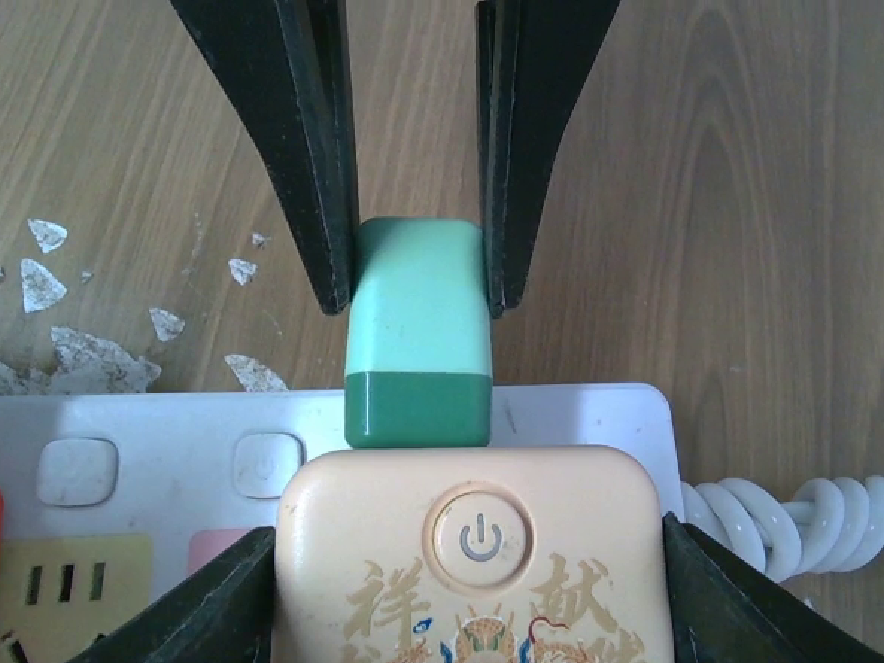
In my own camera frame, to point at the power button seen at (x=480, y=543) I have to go up.
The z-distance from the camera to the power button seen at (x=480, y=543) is 8 cm.
